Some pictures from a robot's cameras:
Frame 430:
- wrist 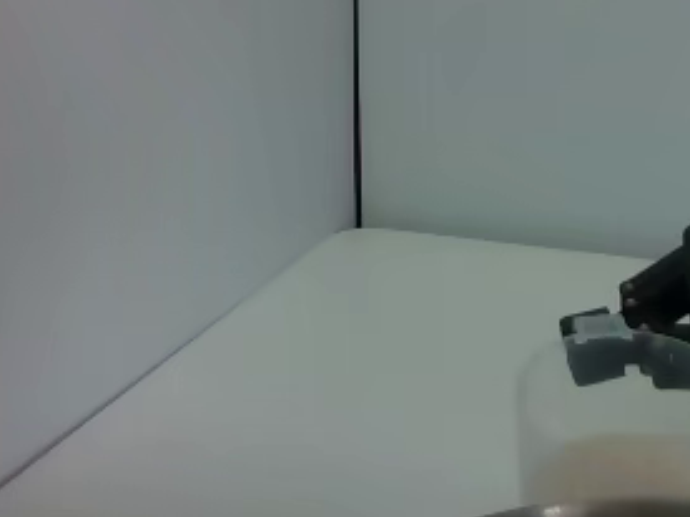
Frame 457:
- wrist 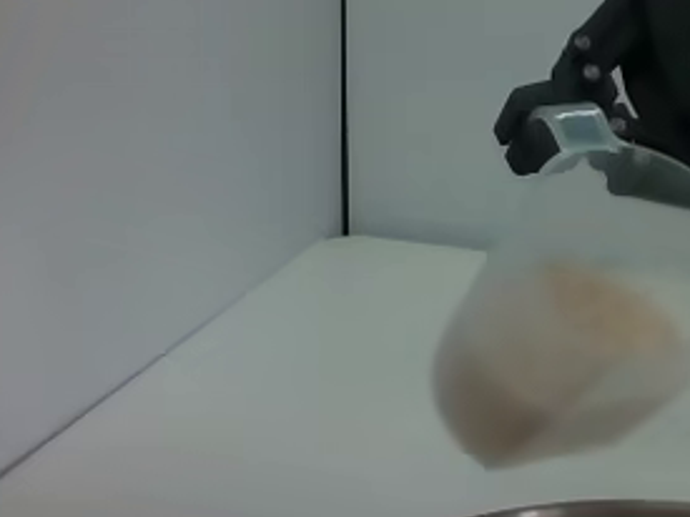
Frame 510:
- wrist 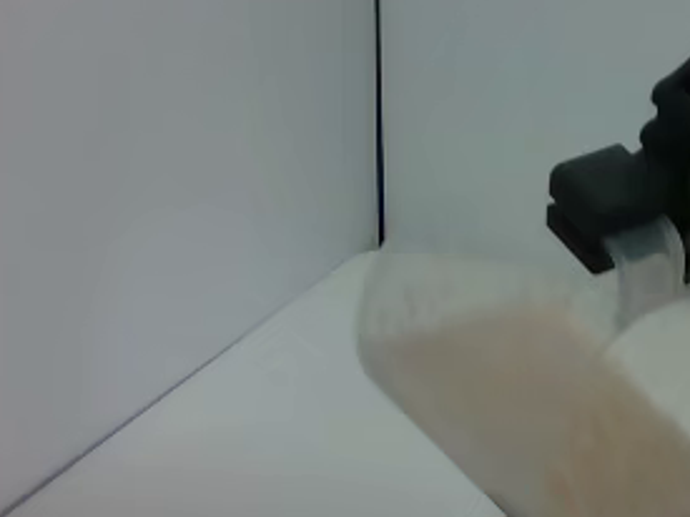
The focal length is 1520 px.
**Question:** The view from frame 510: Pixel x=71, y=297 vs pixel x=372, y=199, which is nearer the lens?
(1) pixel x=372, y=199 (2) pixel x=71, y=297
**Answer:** (2) pixel x=71, y=297

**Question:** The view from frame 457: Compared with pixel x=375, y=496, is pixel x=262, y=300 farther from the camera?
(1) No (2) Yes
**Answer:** (2) Yes

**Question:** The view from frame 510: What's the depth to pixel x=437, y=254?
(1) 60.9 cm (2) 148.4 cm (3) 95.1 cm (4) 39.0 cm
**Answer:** (3) 95.1 cm

